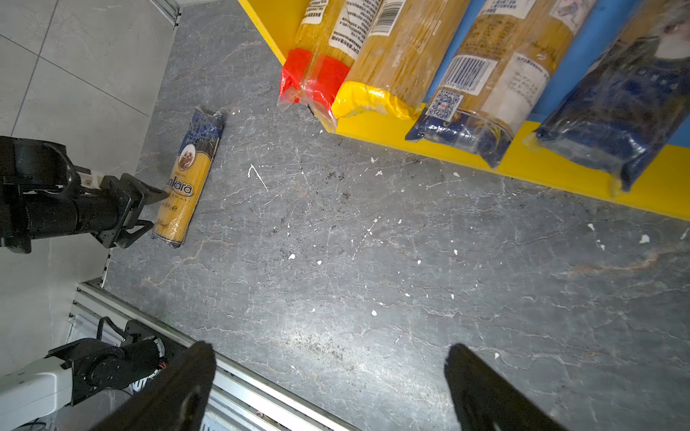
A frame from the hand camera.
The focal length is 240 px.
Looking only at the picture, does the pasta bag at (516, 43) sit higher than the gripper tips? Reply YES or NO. YES
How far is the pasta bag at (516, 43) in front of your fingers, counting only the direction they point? 161mm
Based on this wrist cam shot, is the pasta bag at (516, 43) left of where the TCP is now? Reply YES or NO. NO
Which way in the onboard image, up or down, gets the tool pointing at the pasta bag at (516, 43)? up
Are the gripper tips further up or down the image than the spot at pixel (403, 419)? up
